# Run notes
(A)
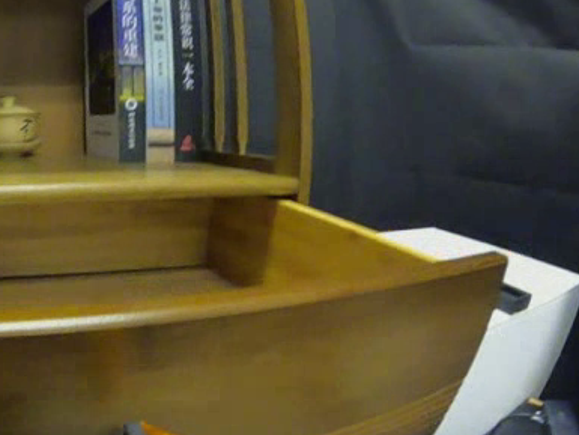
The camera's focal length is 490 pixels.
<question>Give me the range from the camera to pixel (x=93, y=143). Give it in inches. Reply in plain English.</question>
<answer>In camera coordinates, pixel (x=93, y=143) has a depth of 23.3 inches.</answer>
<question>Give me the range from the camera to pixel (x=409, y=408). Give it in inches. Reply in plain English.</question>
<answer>Pixel (x=409, y=408) lies at roughly 9.8 inches from the camera.</answer>
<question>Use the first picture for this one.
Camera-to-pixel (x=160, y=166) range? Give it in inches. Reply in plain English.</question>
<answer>Measured from the camera, pixel (x=160, y=166) is 19.1 inches away.</answer>
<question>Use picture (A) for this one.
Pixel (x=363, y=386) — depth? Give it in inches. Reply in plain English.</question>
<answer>Pixel (x=363, y=386) sits 8.4 inches from the camera.</answer>
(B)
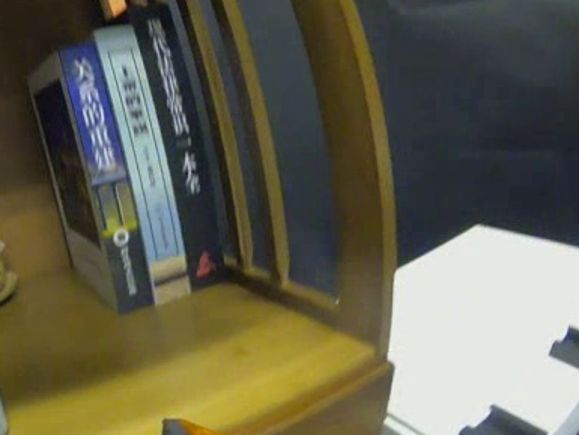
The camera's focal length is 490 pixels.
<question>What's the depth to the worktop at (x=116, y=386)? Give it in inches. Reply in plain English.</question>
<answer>In this image, the depth of the worktop at (x=116, y=386) is roughly 10.7 inches.</answer>
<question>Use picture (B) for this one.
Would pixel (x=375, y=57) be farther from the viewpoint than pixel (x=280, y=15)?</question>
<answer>yes</answer>
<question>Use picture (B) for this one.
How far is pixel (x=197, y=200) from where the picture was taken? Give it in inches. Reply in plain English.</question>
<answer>Seen from the camera, pixel (x=197, y=200) lies at a depth of 15.5 inches.</answer>
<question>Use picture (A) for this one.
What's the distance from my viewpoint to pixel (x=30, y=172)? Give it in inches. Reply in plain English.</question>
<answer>Pixel (x=30, y=172) sits 15.2 inches from the camera.</answer>
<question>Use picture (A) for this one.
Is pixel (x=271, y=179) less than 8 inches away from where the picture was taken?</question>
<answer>no</answer>
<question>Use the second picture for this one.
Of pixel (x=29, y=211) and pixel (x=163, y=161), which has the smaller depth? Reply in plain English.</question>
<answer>Depth-wise, of pixel (x=29, y=211) and pixel (x=163, y=161), the nearer is pixel (x=163, y=161).</answer>
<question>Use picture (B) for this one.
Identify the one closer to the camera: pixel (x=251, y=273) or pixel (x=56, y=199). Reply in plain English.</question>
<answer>When pixel (x=251, y=273) and pixel (x=56, y=199) are compared by distance to the camera, the closer is pixel (x=251, y=273).</answer>
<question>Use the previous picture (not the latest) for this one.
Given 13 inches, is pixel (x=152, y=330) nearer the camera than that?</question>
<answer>yes</answer>
